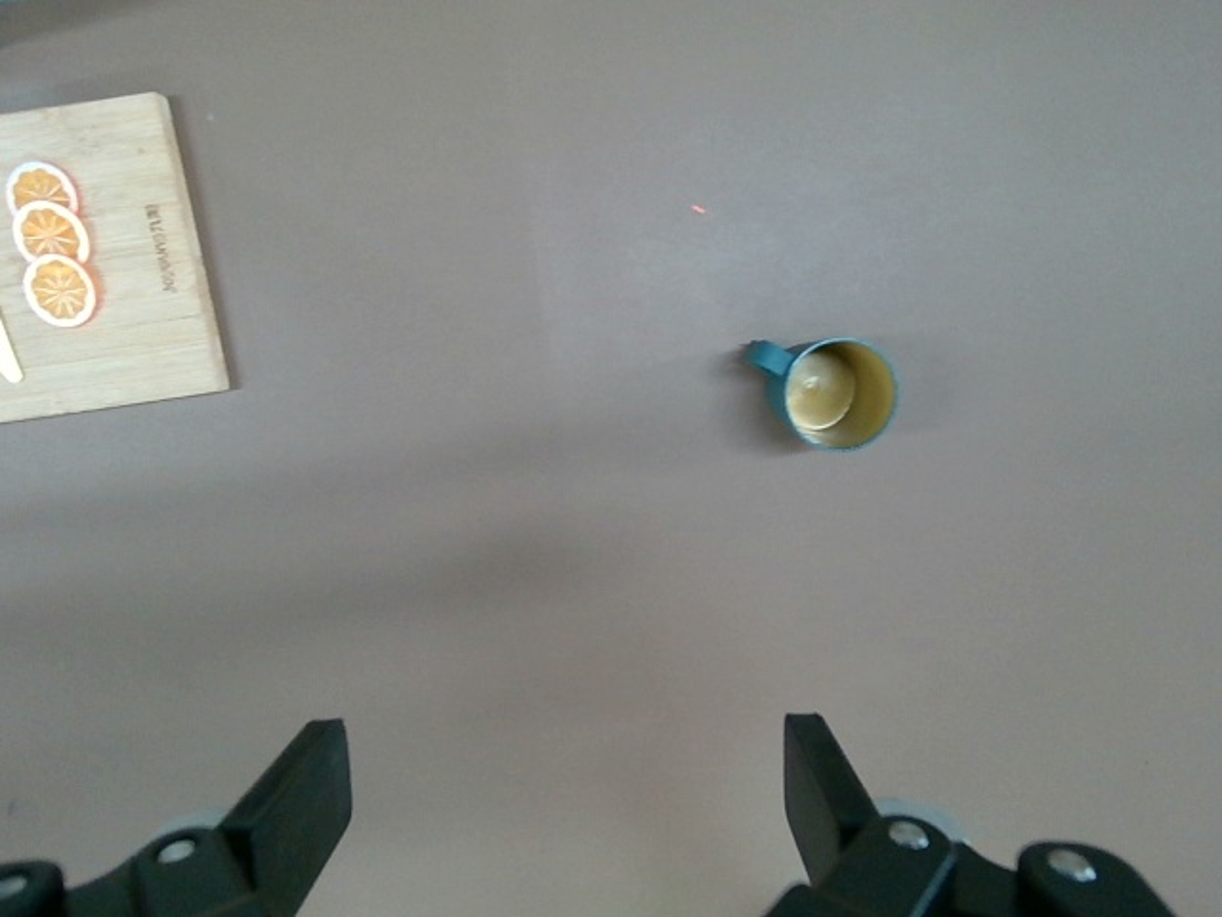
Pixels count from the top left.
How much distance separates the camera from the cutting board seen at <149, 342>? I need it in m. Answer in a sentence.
Measured from the camera, the cutting board seen at <149, 342> is 0.607 metres away.
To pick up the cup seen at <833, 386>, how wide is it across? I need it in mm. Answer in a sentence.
The physical width of the cup seen at <833, 386> comes out to 97 millimetres.
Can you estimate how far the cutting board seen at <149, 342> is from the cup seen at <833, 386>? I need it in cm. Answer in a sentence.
Taking depth into account, the cup seen at <833, 386> and the cutting board seen at <149, 342> are 56.7 centimetres apart.
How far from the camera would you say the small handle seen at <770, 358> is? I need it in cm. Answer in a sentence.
The camera sees the small handle seen at <770, 358> at a depth of 57.5 centimetres.
